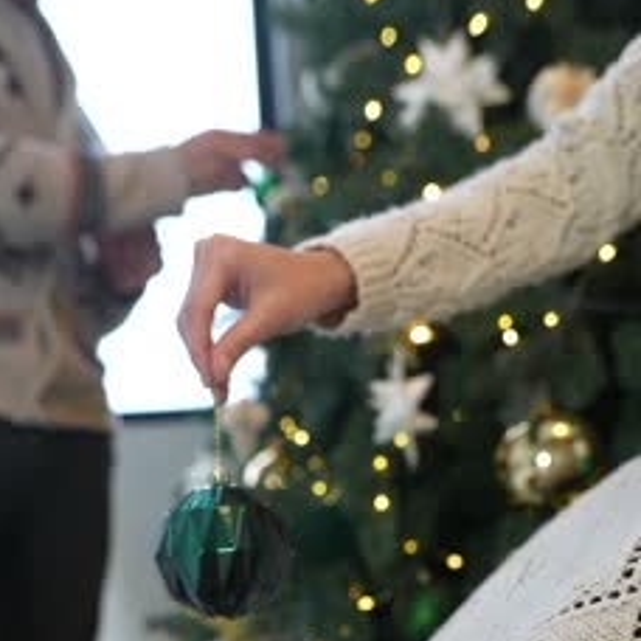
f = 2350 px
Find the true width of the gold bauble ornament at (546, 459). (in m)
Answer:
0.09 m
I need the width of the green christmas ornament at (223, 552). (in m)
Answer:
0.08 m
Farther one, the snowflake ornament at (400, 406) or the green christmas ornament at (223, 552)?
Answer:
The snowflake ornament
